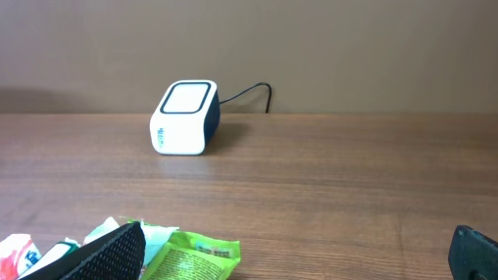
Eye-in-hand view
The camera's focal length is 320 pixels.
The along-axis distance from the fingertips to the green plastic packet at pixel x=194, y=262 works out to 0.122 meters.
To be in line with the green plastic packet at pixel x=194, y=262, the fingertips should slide 0.087 meters left.
